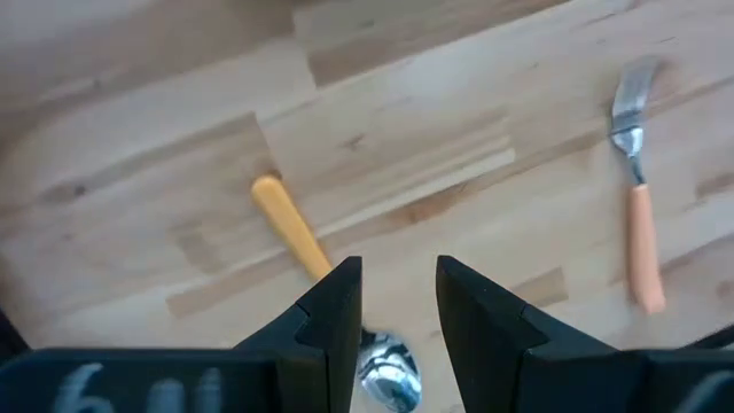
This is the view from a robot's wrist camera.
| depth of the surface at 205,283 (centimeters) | 24 |
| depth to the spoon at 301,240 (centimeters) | 24 |
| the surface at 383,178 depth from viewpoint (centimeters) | 24 |
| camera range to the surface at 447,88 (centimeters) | 24 |
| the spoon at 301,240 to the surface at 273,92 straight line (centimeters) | 9 |
